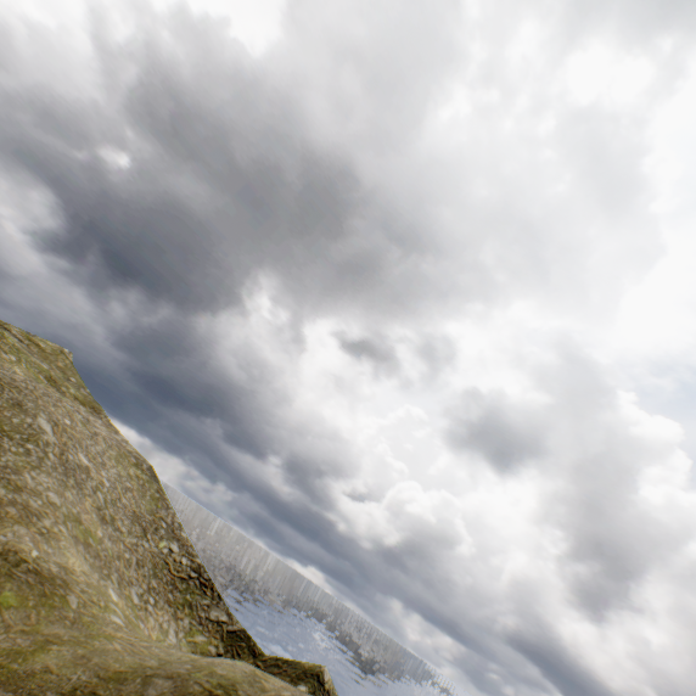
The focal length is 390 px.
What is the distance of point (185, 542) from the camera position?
42326mm

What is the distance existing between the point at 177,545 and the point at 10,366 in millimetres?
23937

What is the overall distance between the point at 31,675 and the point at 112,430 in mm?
44019

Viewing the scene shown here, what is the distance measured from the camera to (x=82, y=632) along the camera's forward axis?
17.1 metres

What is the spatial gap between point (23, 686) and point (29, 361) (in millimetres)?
46277

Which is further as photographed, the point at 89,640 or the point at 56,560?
the point at 56,560

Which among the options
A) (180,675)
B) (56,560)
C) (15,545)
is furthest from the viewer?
(56,560)

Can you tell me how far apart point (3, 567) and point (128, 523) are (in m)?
19.6

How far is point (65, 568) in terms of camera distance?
21.1m

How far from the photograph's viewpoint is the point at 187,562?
39.9 metres

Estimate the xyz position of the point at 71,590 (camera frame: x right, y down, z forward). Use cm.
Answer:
(-1354, 1193, 1971)

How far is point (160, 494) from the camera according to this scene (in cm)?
4589

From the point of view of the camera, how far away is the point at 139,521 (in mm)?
38230

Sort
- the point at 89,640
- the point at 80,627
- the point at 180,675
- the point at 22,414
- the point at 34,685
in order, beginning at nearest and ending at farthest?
the point at 34,685 < the point at 180,675 < the point at 89,640 < the point at 80,627 < the point at 22,414

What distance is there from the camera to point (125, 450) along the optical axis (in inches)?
1887

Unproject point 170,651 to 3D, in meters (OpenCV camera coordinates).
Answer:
(-8.09, 13.95, 18.30)

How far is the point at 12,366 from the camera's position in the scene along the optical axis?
129 ft

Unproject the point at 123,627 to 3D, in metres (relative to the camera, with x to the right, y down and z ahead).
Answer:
(-11.27, 14.09, 20.16)

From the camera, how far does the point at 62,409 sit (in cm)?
3738

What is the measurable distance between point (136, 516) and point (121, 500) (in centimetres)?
230

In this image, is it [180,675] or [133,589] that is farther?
[133,589]

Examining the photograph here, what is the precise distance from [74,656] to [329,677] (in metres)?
26.0
